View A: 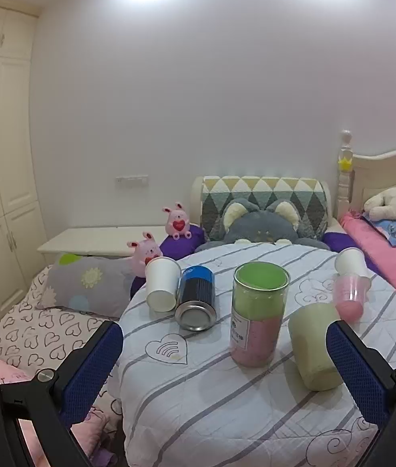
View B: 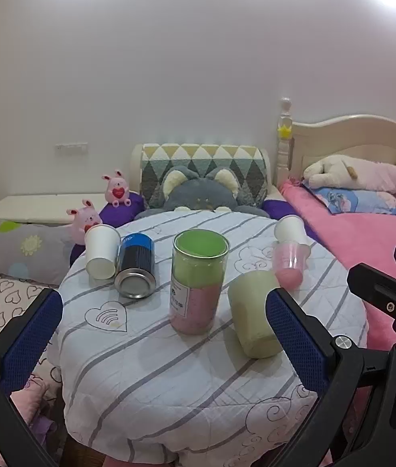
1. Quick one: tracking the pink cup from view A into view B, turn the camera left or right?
Left.
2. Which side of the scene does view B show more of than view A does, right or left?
Right.
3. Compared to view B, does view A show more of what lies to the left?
Yes.
